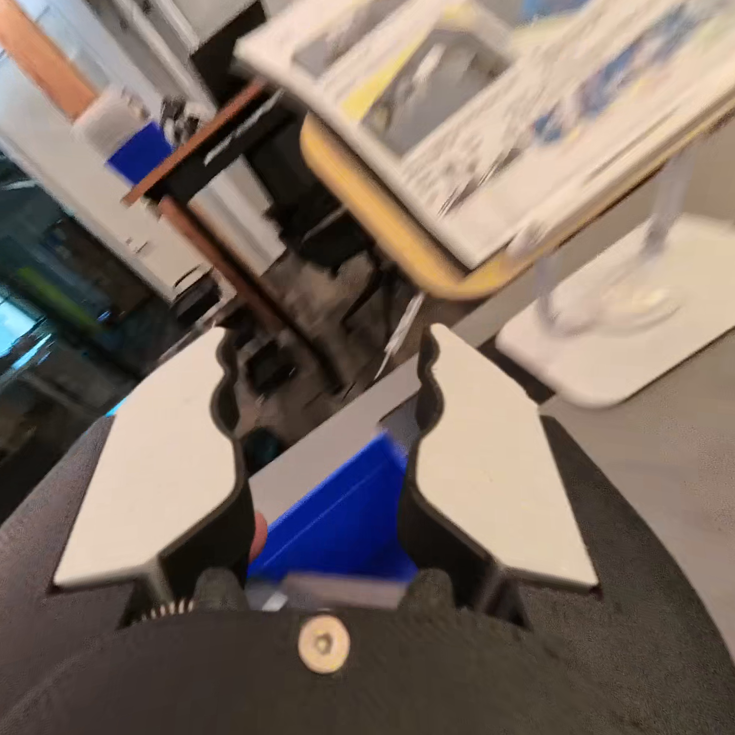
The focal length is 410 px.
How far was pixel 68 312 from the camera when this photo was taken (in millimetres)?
4306

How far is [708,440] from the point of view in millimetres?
325

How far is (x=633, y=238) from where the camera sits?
49.5cm

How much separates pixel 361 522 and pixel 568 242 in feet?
1.439

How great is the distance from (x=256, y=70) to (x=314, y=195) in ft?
5.369

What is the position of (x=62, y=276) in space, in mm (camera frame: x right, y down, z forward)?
(-3208, -959, 3915)

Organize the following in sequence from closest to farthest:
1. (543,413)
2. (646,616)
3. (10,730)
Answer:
(10,730) → (646,616) → (543,413)

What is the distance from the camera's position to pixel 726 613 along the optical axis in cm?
26.2

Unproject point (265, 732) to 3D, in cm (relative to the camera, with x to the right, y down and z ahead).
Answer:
(-1.1, 3.8, 4.2)

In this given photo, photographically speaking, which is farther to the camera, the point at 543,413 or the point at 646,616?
the point at 543,413

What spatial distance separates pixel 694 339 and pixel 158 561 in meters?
0.445

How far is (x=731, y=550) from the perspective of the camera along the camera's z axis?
0.279 meters

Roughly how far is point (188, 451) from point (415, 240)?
286 millimetres

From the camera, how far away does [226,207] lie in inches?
137.87

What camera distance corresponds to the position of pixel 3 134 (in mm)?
2772

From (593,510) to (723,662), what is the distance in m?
0.022

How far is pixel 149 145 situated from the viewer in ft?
3.995

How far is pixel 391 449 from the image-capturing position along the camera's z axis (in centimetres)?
36.0

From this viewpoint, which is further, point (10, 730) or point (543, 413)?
point (543, 413)

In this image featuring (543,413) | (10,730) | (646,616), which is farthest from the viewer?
(543,413)

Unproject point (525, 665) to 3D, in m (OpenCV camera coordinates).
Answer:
(0.018, 0.034, 0.050)
